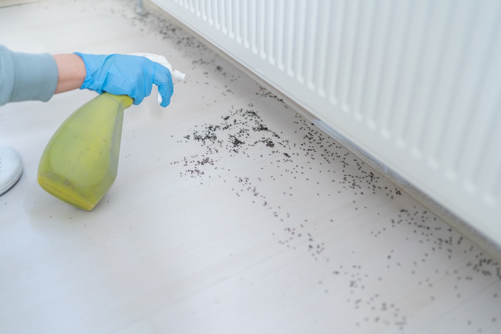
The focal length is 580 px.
What width must the gripper clear to close on the yellow spray bottle located at (88, 148)?
A: 5.7 in
B: 3.9 in
B: 3.9 in
How much is the distance from the spray bottle nozzle located at (163, 63) to the yellow spray bottle located at (88, 148)?
A: 4.1 in
B: 8.1 in
C: 2.1 in
D: 16.0 in
B: 8.1 in
Guess the length of the yellow spray bottle located at (88, 148).
A: 4.4 in
B: 9.5 in
B: 9.5 in
